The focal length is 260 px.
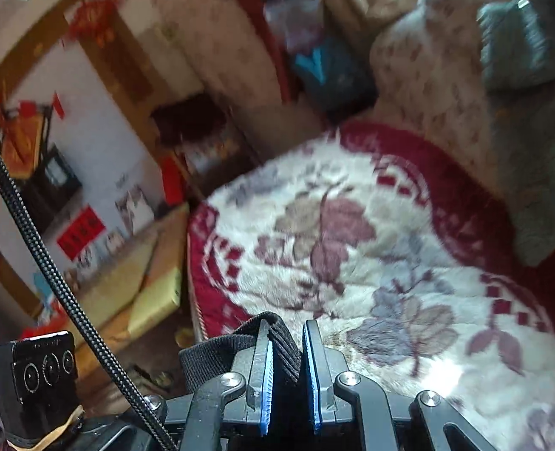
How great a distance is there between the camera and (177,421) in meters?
0.06

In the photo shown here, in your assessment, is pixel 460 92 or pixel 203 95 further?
pixel 203 95

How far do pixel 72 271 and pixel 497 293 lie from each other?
7.669 ft

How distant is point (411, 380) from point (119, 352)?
70.7cm

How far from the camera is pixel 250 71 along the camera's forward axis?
1151 millimetres

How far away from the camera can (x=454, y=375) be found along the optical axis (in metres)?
0.18

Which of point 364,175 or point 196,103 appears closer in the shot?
point 364,175

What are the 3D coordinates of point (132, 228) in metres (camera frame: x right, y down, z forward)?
(-1.044, -0.005, 1.691)

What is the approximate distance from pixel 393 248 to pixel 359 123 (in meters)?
0.36

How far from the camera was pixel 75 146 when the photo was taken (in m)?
1.39

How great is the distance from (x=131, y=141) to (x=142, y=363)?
1.47 m

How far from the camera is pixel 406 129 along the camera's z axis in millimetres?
469

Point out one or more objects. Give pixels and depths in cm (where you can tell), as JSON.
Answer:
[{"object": "blanket", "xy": [387, 266], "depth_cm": 34.6}, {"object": "grey-green garment", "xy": [536, 87]}, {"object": "low wooden table", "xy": [127, 282], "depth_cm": 83.1}, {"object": "black ribbed band", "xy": [281, 350]}]

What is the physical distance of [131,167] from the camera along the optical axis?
5.166 ft

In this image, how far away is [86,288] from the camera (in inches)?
51.90

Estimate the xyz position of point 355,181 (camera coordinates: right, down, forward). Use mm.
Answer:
(128, -75, 416)

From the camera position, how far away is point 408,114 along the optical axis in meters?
0.52

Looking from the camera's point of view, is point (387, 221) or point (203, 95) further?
point (203, 95)
